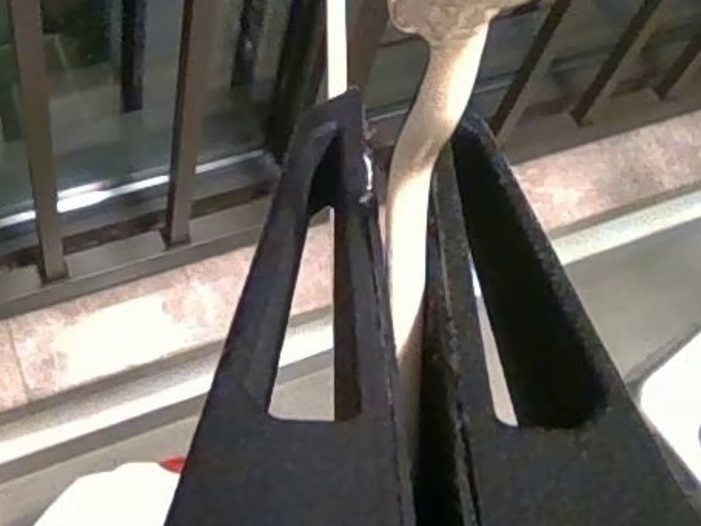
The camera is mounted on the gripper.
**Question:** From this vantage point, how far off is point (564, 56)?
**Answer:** 1.140 meters

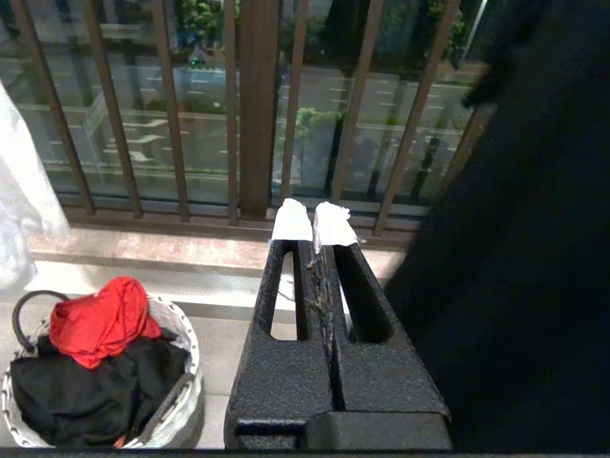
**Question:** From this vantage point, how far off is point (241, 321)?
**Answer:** 1.243 meters

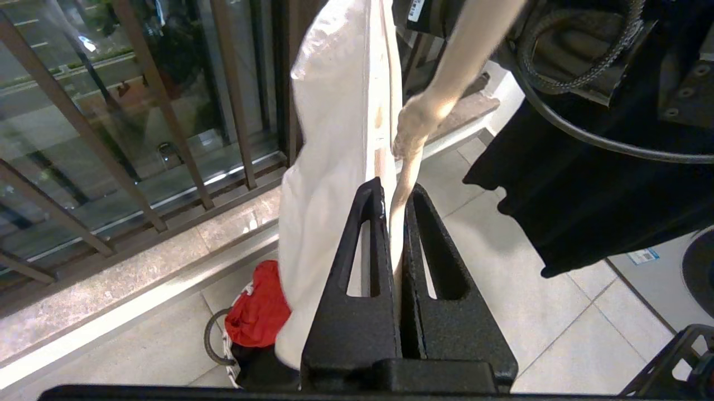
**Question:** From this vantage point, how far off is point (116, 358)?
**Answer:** 1.060 meters

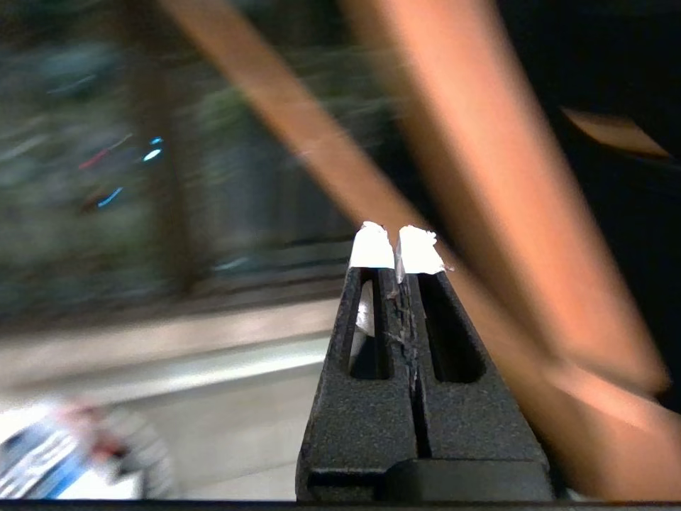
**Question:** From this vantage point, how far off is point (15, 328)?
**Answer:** 1.064 meters

